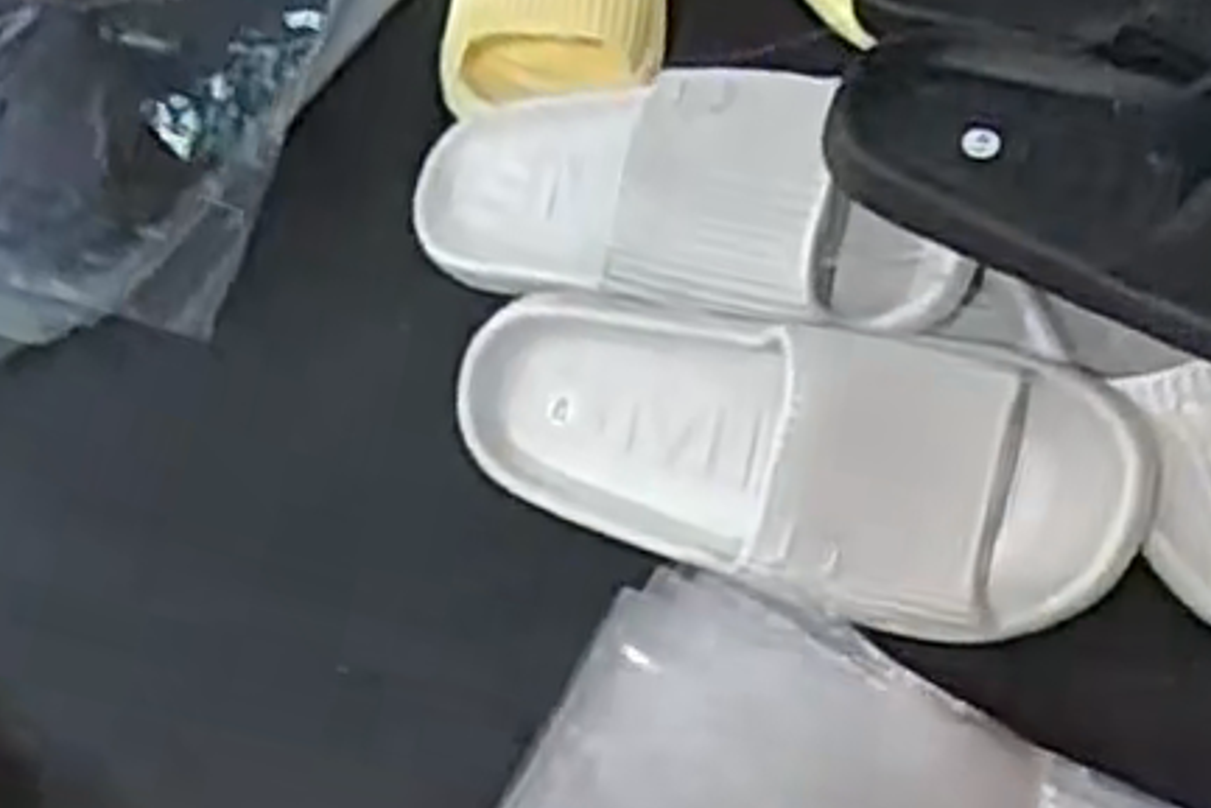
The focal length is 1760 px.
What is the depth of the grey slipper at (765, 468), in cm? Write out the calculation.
Opposite edges: (458, 424), (1150, 525)
Real span parallel to the image plane ≈ 26.5 cm
Apparent span = √((1150 - 458)² + (525 - 424)²) = 699 px
Distance from the camera = focal length × real span / apparent span = 1760 × 26.5 / 699 = 66.7 cm
